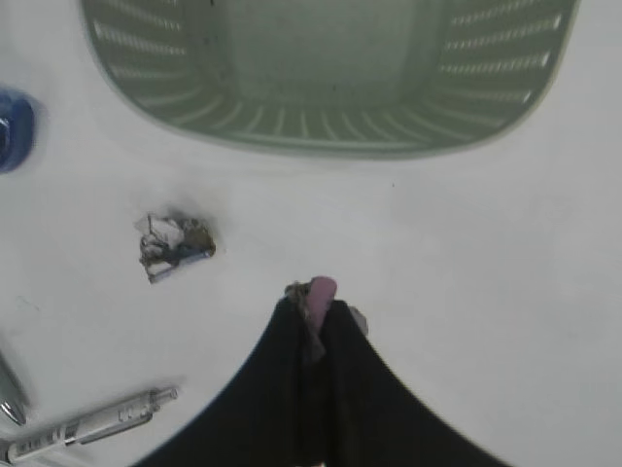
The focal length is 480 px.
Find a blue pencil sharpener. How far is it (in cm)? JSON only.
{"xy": [15, 129], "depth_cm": 22.0}
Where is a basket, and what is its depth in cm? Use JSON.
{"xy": [330, 141], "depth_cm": 24.2}
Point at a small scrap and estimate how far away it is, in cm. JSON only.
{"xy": [321, 290], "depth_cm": 11.8}
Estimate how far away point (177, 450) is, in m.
0.062
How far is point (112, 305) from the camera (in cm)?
25.3
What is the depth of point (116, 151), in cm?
23.7
